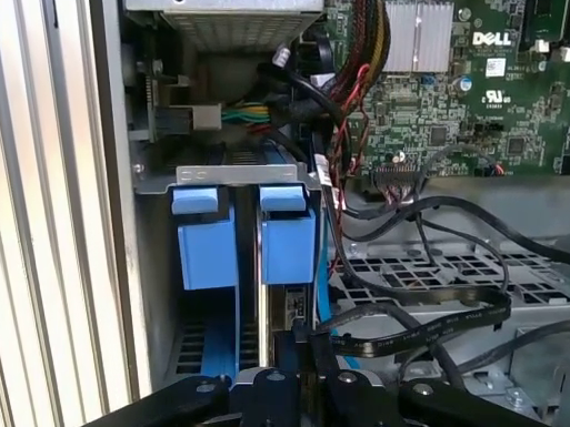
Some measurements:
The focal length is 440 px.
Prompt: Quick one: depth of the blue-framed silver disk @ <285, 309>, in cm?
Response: about 18.3cm

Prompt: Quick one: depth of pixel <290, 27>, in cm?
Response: about 17.0cm

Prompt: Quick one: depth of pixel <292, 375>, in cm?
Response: about 10.9cm

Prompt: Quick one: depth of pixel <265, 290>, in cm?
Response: about 18.2cm

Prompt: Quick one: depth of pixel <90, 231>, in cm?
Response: about 30.9cm

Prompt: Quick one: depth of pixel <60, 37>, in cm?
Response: about 27.6cm

